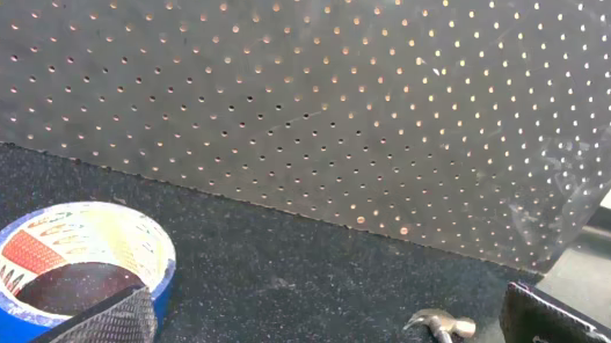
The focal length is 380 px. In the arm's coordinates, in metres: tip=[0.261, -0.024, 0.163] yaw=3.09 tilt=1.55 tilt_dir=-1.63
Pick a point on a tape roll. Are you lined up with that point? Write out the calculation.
Tape roll: at (75, 267)
Where the gripper would land if lowered straight down: below the image
Error right in the image ≈ -0.123 m
Error up in the image ≈ 0.113 m
Image right, in the arm's axes = (cos(yaw), sin(yaw)) = (cos(3.09), sin(3.09)) = (-0.999, 0.052)
Image up, in the arm's axes = (-sin(yaw), cos(yaw)) = (-0.052, -0.999)
Move = error right × image right + error up × image up = -0.123 × (-0.999, 0.052) + 0.113 × (-0.052, -0.999) = (0.117, -0.119) m
Target = tip + move = (0.261, -0.024) + (0.117, -0.119) = (0.378, -0.143) m
Distance to move = √(0.117² + (-0.119)²) = 0.167 m
Lined up (within 0.02 m)? 0.167 ≥ 0.02, so no
